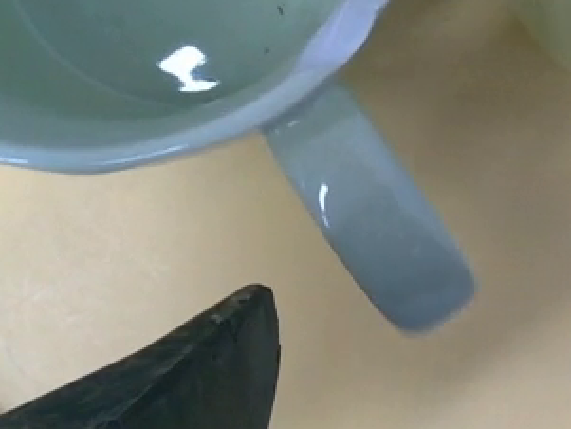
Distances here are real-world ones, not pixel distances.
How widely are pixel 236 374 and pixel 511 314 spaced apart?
86 millimetres

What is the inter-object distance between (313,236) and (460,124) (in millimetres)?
42

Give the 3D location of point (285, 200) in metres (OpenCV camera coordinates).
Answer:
(0.001, -0.003, 0.190)

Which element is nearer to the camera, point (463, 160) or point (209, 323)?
point (209, 323)

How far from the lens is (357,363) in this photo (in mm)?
193

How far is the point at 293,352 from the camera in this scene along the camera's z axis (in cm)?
19.3

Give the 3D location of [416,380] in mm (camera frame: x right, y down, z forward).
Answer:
(31, 39, 193)

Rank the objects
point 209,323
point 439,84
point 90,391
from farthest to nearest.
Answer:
point 439,84
point 209,323
point 90,391

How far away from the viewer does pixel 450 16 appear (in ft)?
0.60

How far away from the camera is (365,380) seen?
0.633 ft

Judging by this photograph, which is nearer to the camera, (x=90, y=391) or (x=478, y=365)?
(x=90, y=391)

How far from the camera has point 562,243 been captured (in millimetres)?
188

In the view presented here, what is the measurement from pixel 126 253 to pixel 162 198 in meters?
0.01

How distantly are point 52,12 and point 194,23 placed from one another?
28 mm

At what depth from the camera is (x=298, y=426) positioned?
0.20 m

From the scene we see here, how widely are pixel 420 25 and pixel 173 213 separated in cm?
6.9

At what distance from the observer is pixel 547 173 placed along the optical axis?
18.6 centimetres

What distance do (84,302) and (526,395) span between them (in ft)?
0.34

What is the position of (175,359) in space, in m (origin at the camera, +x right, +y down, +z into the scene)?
(-0.014, 0.019, 0.113)

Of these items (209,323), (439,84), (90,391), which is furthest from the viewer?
(439,84)

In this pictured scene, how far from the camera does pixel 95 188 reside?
191 mm

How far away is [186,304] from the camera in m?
0.19

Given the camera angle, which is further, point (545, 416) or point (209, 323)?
point (545, 416)
